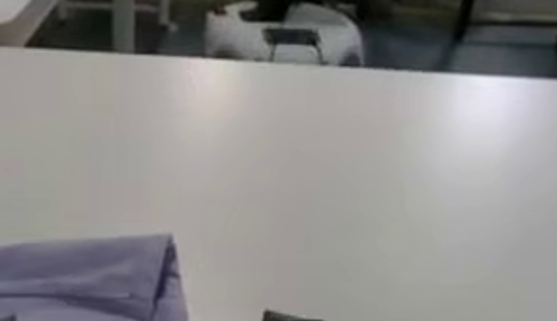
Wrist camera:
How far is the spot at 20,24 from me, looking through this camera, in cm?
69.0 cm
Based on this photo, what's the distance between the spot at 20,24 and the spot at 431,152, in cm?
46.0 cm
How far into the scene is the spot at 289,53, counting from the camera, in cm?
219.3 cm
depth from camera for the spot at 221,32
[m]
2.267 m
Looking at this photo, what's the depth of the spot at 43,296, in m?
0.310 m
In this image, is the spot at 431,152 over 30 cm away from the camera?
yep
